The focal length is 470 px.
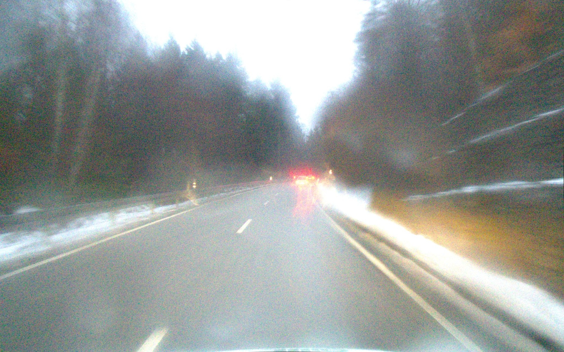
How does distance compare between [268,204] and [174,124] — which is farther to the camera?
[174,124]

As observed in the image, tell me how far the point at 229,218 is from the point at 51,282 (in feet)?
34.0

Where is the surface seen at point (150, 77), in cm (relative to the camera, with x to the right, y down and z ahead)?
(-1079, -723, 3758)

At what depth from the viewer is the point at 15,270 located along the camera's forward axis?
26.4 ft

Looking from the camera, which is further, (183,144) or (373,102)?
(183,144)

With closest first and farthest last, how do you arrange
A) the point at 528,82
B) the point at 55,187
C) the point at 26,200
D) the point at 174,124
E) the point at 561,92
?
the point at 561,92 < the point at 528,82 < the point at 26,200 < the point at 55,187 < the point at 174,124

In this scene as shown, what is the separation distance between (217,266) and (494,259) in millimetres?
4496

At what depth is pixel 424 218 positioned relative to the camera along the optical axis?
10805mm

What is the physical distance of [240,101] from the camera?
79.1m

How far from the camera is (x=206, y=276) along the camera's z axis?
293 inches

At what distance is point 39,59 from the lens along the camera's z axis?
1641 cm

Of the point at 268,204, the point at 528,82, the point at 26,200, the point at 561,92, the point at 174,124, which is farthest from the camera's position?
the point at 174,124

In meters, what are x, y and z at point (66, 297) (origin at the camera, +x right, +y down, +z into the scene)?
(-2.95, 1.59, 6.36)

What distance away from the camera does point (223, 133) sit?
58.1 metres

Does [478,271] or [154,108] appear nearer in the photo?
[478,271]

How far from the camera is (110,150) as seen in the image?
88.4 feet

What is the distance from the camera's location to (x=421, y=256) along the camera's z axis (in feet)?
28.2

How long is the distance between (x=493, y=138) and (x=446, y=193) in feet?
5.67

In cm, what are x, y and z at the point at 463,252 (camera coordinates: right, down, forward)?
(307, 131, 822)

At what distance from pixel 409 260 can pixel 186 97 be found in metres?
36.2

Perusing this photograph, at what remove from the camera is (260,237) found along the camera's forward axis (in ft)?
39.0

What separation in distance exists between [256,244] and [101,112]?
15223mm

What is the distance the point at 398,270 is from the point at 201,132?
3934 centimetres
